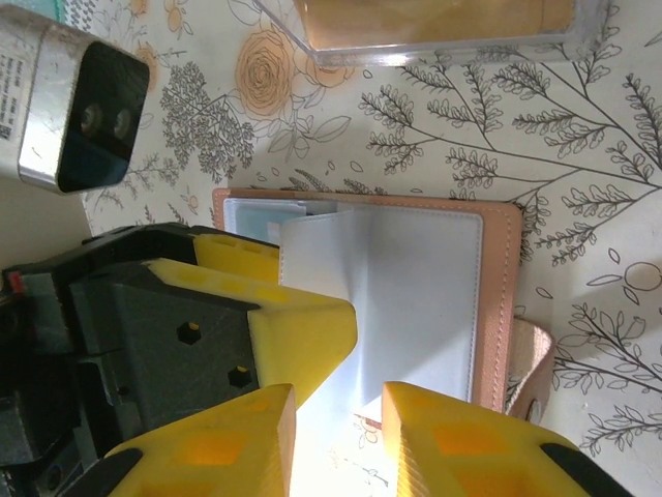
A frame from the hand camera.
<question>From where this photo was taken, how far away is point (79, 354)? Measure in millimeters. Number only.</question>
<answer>108</answer>
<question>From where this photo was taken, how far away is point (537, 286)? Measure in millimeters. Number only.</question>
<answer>138</answer>
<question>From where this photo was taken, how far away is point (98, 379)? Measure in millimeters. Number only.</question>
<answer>111</answer>
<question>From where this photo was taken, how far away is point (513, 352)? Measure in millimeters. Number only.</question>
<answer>145</answer>
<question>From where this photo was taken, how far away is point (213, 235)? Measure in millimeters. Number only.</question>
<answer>163</answer>
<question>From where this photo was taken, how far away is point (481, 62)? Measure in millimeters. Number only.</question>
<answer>135</answer>
